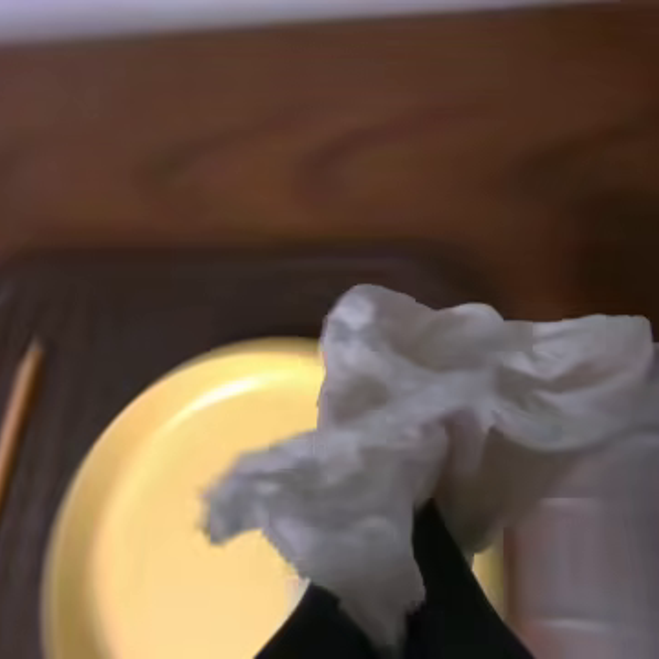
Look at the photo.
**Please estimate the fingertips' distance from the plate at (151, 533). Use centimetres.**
20 centimeters

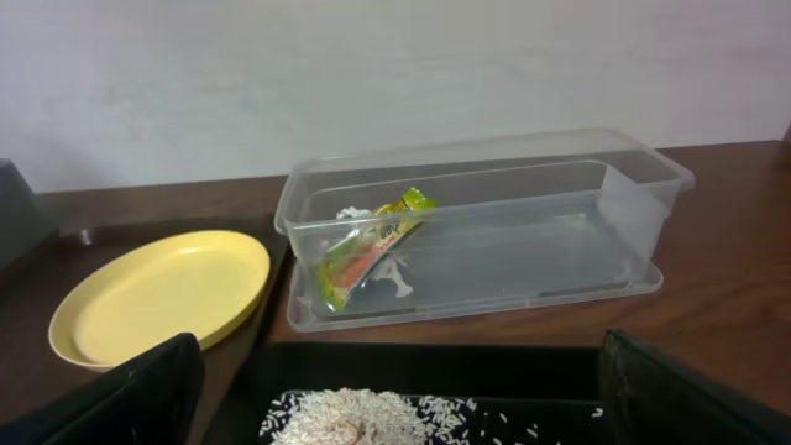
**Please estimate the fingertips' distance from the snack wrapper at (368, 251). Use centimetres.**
24 centimeters

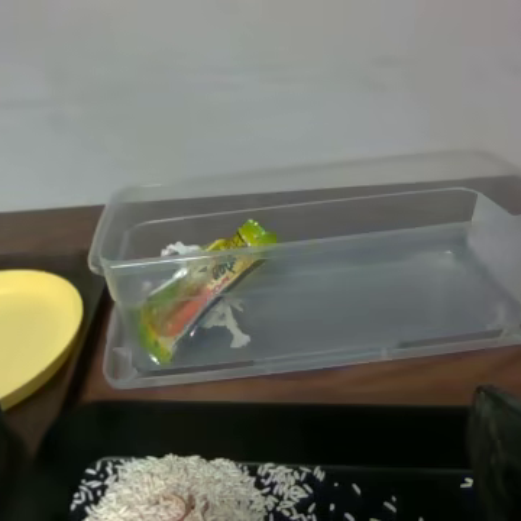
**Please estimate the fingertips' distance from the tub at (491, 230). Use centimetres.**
36 centimeters

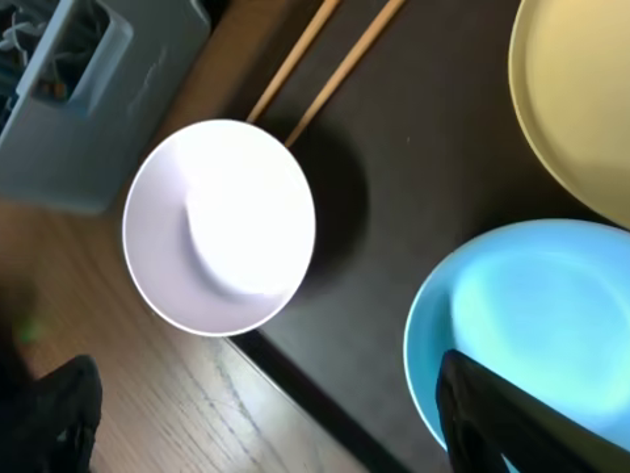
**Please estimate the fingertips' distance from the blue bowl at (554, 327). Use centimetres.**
19 centimeters

